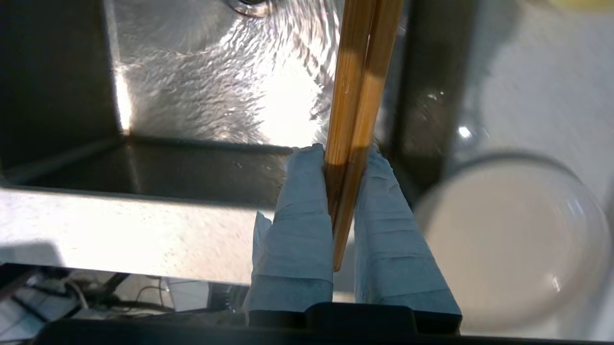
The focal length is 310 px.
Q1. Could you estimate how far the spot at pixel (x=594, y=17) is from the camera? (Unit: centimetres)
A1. About 25.4 centimetres from the camera.

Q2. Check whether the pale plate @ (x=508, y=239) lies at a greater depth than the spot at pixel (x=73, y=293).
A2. no

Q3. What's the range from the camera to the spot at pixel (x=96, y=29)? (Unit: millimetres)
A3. I'd say 477 millimetres.

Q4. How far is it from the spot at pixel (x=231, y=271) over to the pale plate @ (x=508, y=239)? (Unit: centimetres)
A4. Estimated: 30.6 centimetres.

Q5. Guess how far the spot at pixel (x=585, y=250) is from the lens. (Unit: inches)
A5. Depth: 11.6 inches.

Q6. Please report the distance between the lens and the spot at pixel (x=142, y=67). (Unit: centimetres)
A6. Depth: 51.4 centimetres.

